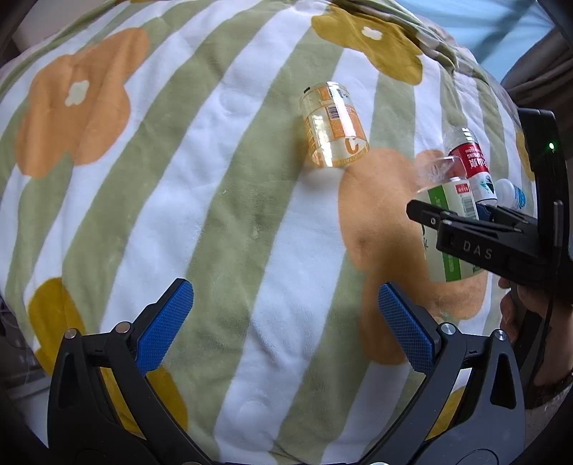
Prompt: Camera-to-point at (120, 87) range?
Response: Approximately 7.1 inches.

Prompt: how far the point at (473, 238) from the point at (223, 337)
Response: 7.6 inches

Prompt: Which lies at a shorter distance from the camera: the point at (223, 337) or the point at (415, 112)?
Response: It's the point at (223, 337).

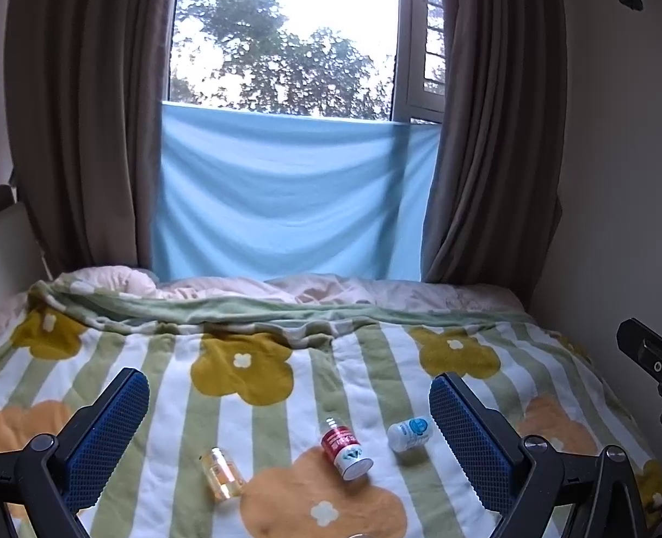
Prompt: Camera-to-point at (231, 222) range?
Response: Approximately 47.6 inches.

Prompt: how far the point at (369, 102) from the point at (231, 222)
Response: 28.6 inches

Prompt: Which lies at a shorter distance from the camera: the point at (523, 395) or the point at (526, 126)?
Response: It's the point at (523, 395).

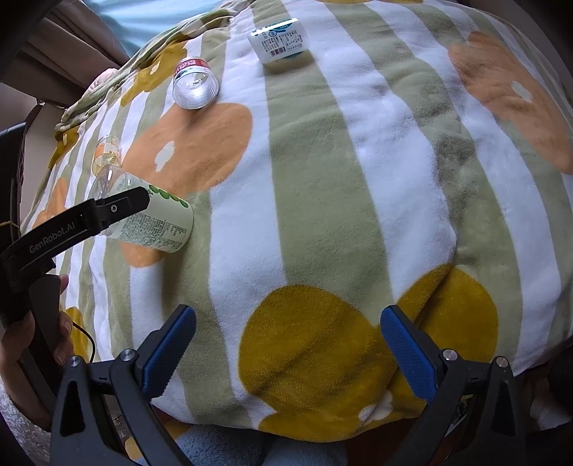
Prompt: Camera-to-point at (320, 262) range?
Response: Approximately 6.5 inches.

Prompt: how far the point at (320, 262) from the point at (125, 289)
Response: 9.9 inches

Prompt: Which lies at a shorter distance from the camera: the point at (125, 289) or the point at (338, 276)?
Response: It's the point at (338, 276).

